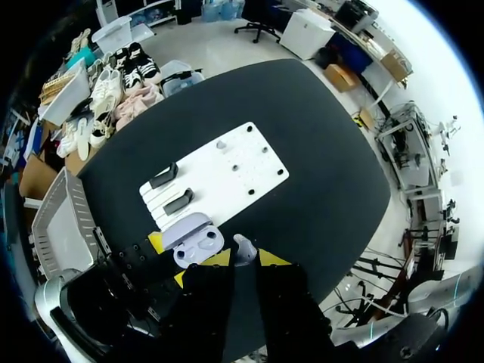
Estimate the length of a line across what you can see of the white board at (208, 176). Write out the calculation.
True size ~ 15.8 cm
Edges: (192, 153), (234, 215)
Size in pixels = sqrt((234 - 192)**2 + (215 - 153)**2) = 75 px
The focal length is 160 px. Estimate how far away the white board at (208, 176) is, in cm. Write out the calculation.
Depth = focal length * true size / size in pixels = 160 * 15.8 / 75 = 33.7 cm
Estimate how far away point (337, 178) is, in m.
0.391
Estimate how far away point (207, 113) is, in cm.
34.7
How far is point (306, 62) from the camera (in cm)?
151.9
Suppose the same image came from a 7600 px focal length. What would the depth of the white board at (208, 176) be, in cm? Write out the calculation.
Depth = focal length * true size / size in pixels = 7600 * 15.8 / 75 = 1601.1 cm
